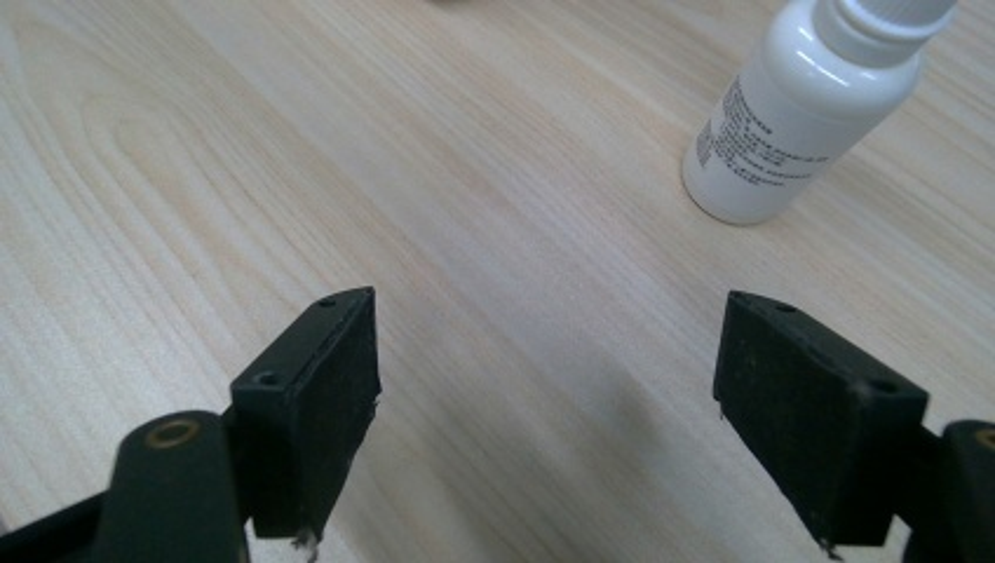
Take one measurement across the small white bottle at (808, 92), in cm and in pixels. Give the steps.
Physical size ≈ 2.8 cm
Edges: (753, 55), (866, 130)
Size in the image = sqrt((866 - 753)^2 + (130 - 55)^2) = 136 px
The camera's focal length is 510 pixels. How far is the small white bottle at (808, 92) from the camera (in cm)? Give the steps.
Distance from the camera = focal length * physical size / size in the image = 510 * 2.8 / 136 = 10.5 cm
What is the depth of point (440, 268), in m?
0.134
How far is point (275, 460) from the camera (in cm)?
6.3
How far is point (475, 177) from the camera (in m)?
0.144
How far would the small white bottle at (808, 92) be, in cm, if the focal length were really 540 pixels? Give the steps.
Distance from the camera = focal length * physical size / size in the image = 540 * 2.8 / 136 = 11.1 cm
